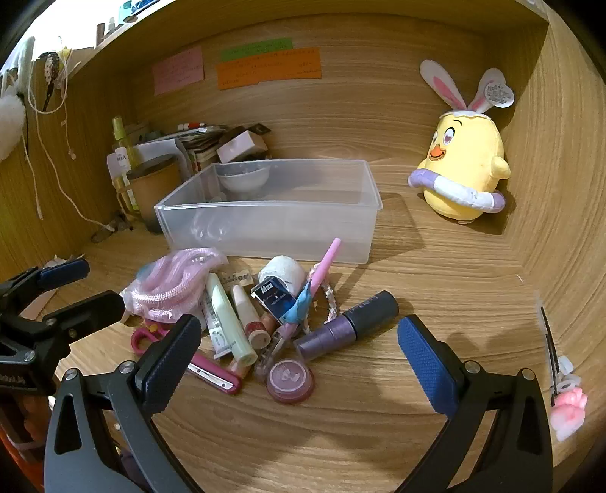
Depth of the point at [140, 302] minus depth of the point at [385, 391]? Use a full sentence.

Taking the point at [385, 391] as the reference, the point at [140, 302] is farther away by 0.029 m.

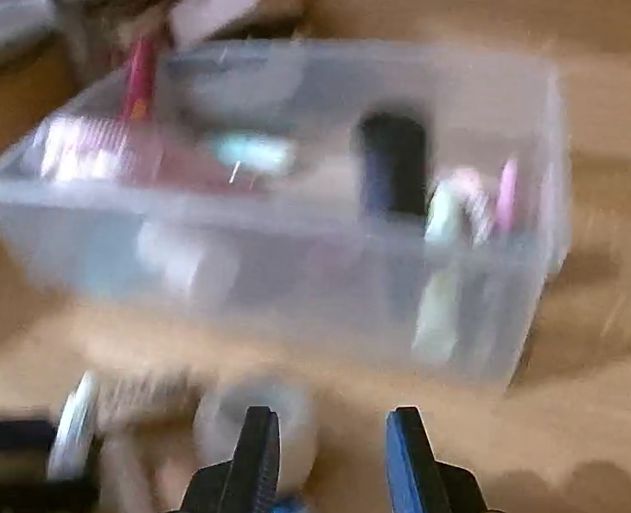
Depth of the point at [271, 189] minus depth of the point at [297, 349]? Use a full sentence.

Taking the point at [297, 349] as the reference, the point at [271, 189] is farther away by 0.096 m.

